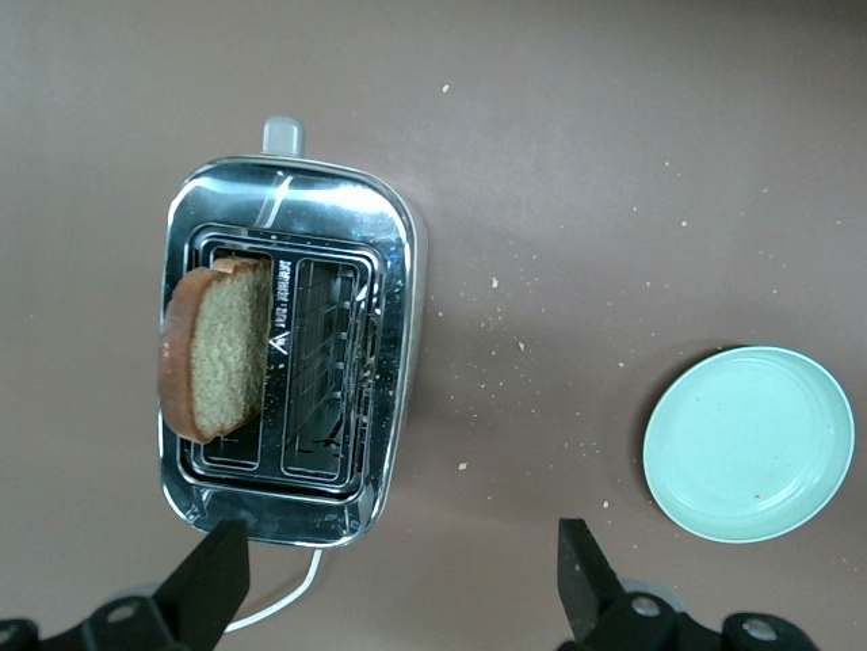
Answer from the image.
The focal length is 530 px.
1. What's the lateral misalignment of the slice relative to the jaws?
11.3 centimetres to the left or so.
2. How far ahead, along the approach direction, is the slice from the gripper fingers?
12.9 centimetres more.
3. Do we move right or left to line up with the toaster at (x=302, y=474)?
Left for the toaster.
4. Along the direction of approach, how far does the toaster lie ahead of the tips?
Approximately 16.7 centimetres.
5. Please report the up or down distance, in the wrist camera image, between the gripper's pointing line and the slice.
5.4 centimetres up in the wrist view.
